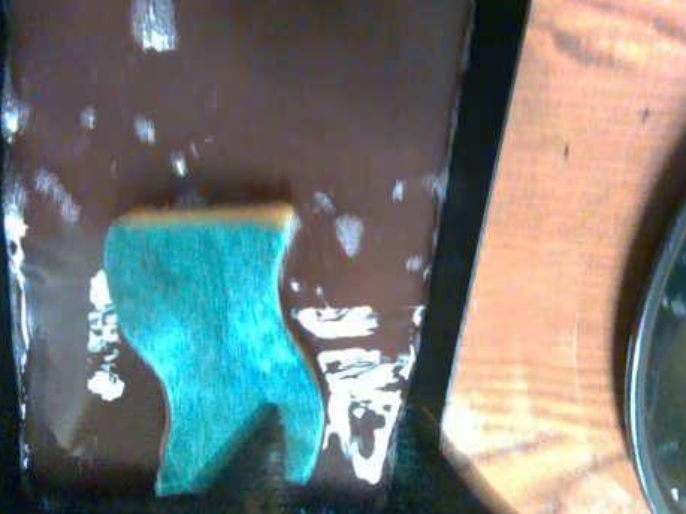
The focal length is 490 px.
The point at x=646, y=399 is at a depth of 24 cm.
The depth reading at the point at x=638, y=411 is 24 cm.
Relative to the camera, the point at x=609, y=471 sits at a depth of 26 cm.
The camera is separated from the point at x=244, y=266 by 19 cm.
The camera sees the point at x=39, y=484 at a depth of 22 cm.
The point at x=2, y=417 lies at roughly 20 cm from the camera.
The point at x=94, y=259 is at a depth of 20 cm.
